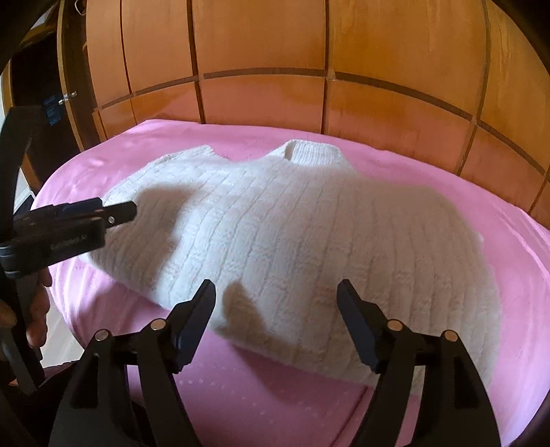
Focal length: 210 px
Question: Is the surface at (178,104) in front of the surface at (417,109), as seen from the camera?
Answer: nope

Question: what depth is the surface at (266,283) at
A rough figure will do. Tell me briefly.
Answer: About 5 inches.

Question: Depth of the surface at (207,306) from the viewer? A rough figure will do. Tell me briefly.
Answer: Estimated at 4 inches.

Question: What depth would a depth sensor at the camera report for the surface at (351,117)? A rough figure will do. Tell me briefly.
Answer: 16 inches or so.

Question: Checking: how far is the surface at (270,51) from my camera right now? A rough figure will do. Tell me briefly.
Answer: About 14 inches.

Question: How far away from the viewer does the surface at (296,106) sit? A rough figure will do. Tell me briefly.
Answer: That's 17 inches.

